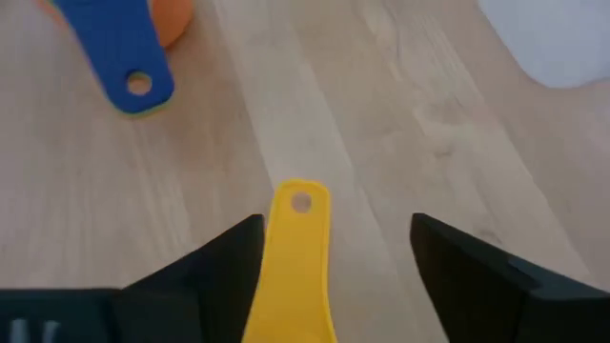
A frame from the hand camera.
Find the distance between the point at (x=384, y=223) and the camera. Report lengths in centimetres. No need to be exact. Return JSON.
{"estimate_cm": 16}
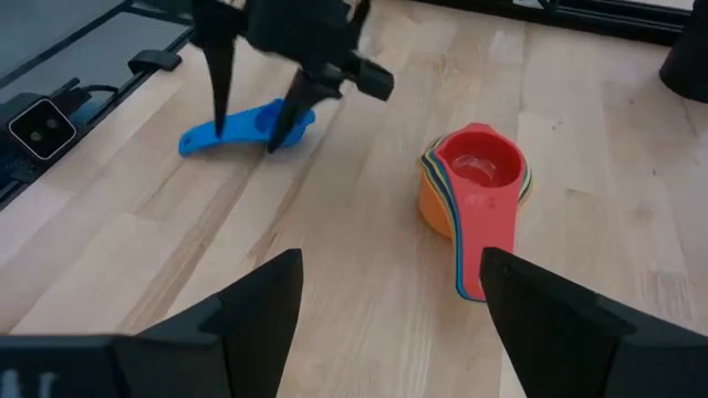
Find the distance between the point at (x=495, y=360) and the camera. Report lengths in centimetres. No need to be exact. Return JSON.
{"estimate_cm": 24}
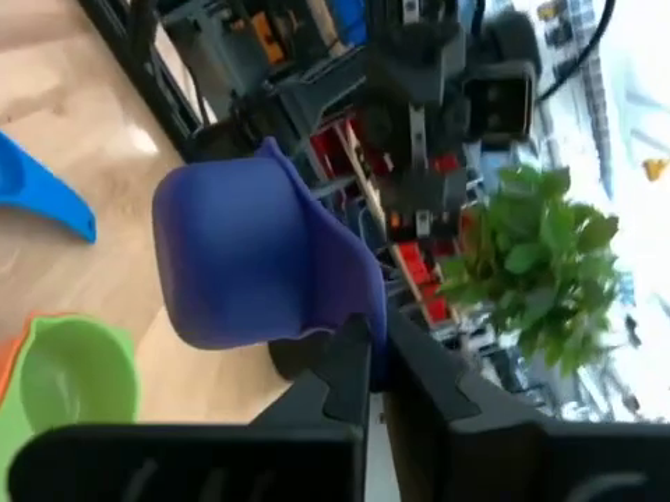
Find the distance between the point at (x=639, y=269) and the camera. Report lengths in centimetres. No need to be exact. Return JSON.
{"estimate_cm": 435}
